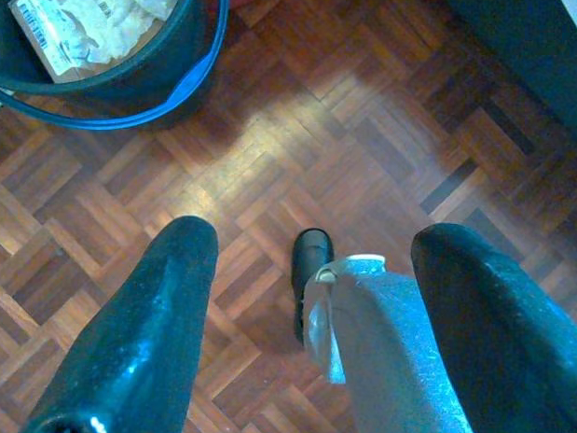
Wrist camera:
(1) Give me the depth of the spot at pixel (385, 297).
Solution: 19 cm
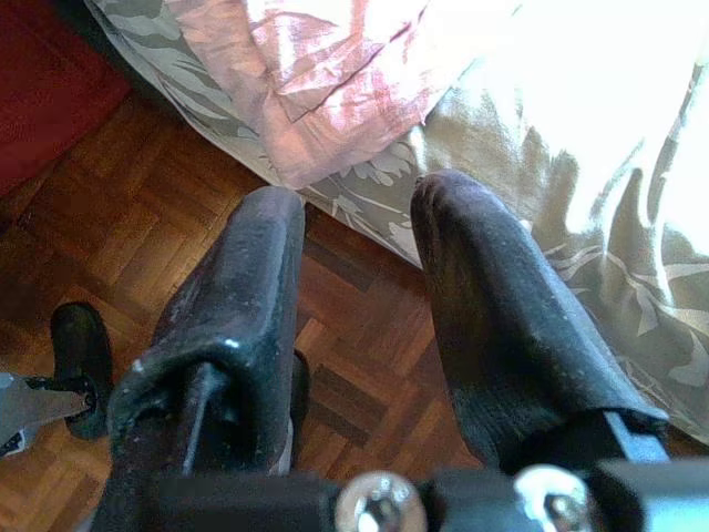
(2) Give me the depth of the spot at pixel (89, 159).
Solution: 68 cm
